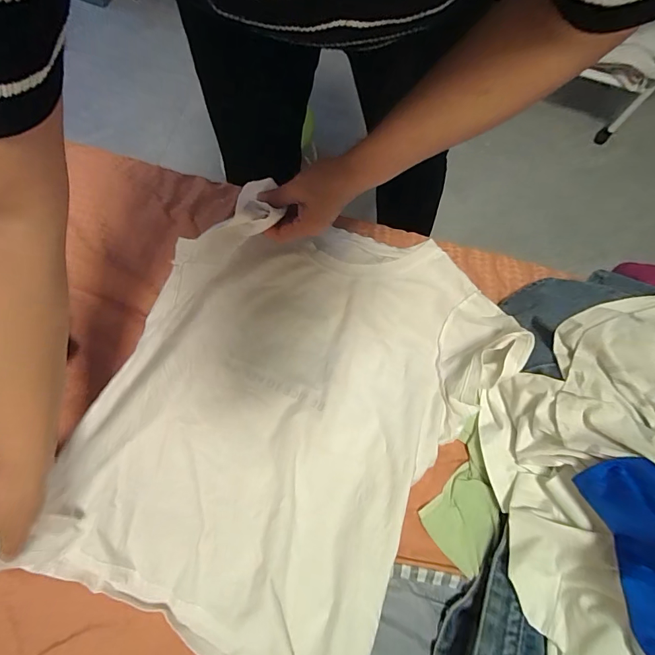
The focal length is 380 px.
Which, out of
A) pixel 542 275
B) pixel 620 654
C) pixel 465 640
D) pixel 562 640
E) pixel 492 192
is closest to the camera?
pixel 620 654

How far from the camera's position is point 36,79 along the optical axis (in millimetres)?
197

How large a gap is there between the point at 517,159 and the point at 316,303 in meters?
1.280

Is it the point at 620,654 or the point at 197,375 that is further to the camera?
the point at 197,375

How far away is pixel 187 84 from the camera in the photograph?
1228 mm

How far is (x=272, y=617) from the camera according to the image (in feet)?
1.278

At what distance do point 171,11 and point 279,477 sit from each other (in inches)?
55.77

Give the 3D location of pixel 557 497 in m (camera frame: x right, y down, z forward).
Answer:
(0.235, 0.178, 0.418)

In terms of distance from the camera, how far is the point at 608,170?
1.454 meters

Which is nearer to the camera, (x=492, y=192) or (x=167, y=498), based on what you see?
(x=167, y=498)

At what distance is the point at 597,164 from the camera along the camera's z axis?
1.442 metres

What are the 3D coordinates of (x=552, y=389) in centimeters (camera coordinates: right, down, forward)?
(22.9, 6.7, 42.6)

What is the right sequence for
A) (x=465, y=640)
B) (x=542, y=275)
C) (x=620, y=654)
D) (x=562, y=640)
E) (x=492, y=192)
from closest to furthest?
(x=620, y=654)
(x=562, y=640)
(x=465, y=640)
(x=542, y=275)
(x=492, y=192)

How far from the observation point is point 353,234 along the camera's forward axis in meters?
0.573

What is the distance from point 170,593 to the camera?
408 mm

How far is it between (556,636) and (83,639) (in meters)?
0.499

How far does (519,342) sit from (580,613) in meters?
0.265

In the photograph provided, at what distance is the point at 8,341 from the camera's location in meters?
0.252

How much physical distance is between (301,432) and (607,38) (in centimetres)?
42.7

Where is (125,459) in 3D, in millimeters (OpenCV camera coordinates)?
(-248, 162, 431)

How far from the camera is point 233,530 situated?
426 mm

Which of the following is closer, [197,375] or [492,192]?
[197,375]

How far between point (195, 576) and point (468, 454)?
0.359 metres
